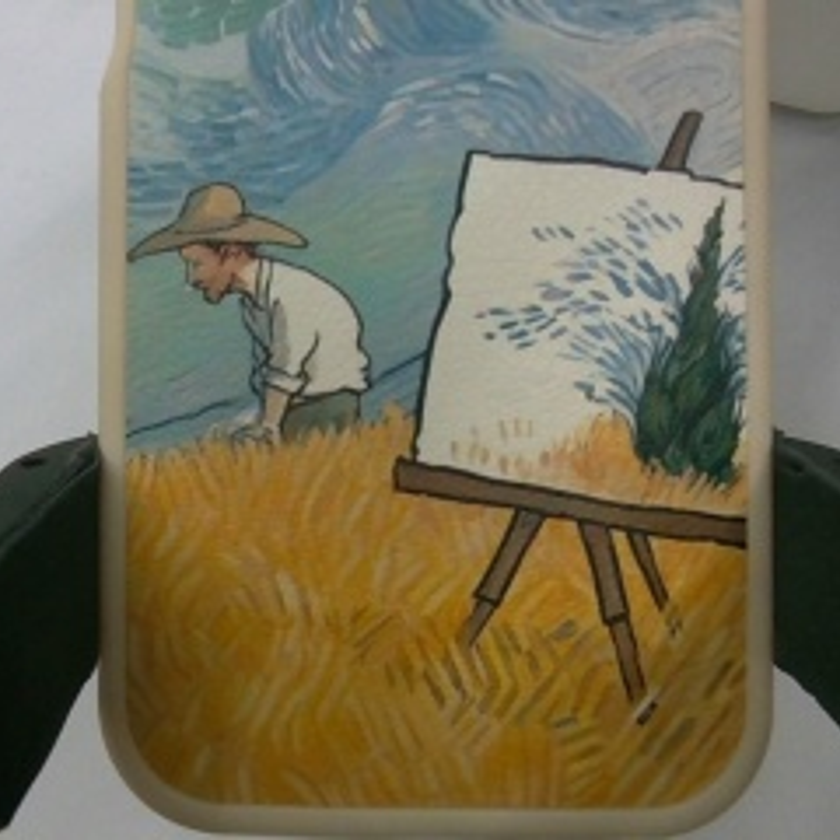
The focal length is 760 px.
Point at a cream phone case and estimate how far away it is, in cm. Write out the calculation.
Pixel: (439, 428)
Edges: (103, 418), (768, 418)
Size in pixels = 768 − 103 = 665 px
True size ≈ 7.7 cm
Depth = focal length × true size / size in pixels = 760 × 7.7 / 665 = 8.8 cm
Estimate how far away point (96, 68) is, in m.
0.31
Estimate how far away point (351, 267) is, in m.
0.09
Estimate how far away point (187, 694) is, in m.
0.09
